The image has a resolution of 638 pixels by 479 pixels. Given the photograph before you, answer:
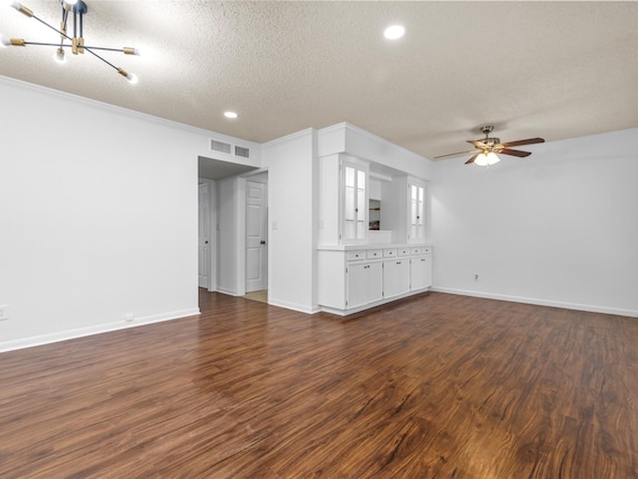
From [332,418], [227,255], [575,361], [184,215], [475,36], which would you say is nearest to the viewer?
[332,418]

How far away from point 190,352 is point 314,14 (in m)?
3.10

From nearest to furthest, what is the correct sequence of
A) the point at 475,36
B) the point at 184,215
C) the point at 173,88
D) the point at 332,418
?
the point at 332,418 < the point at 475,36 < the point at 173,88 < the point at 184,215

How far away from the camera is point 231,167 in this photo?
18.0ft

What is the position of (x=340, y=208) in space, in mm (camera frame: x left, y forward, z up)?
(-319, 4605, 459)

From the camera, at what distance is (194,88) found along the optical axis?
336 cm

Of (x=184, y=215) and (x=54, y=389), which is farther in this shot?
(x=184, y=215)

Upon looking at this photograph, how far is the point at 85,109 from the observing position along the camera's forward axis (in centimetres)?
372

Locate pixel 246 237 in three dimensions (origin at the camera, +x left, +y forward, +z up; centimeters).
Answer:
(145, 634, 4)

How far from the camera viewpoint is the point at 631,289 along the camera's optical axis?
14.5ft

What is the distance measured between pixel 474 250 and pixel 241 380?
509cm

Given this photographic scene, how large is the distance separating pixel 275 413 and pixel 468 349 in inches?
83.3

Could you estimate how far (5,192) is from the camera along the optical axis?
325 centimetres

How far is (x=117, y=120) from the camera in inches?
155

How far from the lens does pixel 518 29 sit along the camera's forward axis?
90.2 inches

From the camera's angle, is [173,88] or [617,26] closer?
[617,26]

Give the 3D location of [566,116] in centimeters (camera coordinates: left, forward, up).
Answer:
(-320, 394, 159)

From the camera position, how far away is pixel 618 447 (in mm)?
1663

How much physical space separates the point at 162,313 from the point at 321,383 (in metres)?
2.84

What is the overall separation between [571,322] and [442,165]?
3.62 m

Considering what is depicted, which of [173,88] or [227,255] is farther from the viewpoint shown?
[227,255]

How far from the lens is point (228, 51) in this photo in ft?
8.75

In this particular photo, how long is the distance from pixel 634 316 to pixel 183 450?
232 inches
